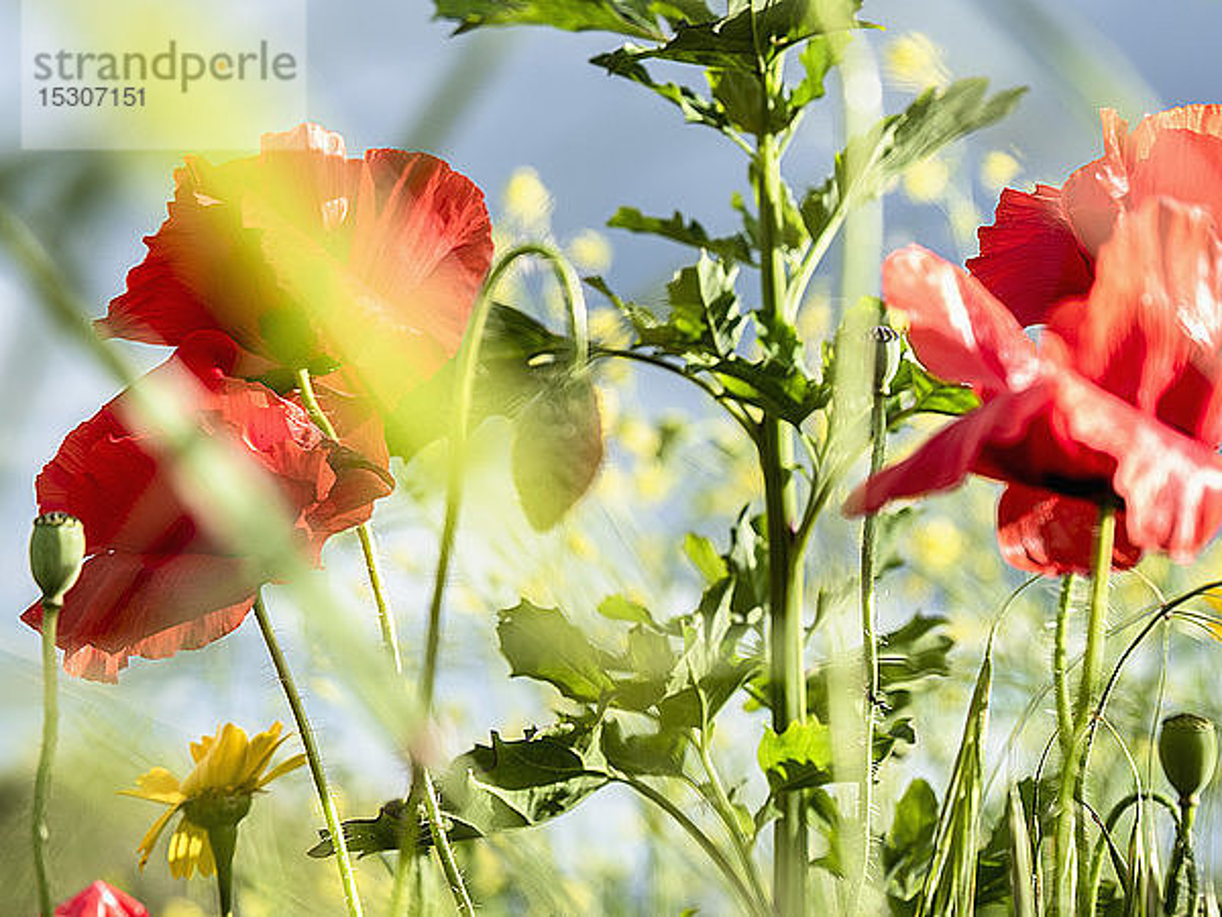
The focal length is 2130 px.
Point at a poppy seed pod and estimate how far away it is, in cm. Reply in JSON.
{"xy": [58, 555], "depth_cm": 31.8}
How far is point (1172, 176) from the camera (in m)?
0.37
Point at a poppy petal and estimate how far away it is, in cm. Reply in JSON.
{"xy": [147, 608], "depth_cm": 38.2}
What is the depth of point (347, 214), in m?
0.40
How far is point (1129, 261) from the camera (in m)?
0.33
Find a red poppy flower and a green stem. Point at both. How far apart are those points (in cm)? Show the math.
Red poppy flower: pixel (314, 259), depth ≈ 38.1 cm
Green stem: pixel (868, 606), depth ≈ 35.9 cm
Offset in the image plane ≈ 11.4 cm
Depth offset = 38.1 - 35.9 = 2.2 cm
Distance = √(offset in the image plane² + depth offset²) = √(11.4² + 2.2²) = 11.6 cm
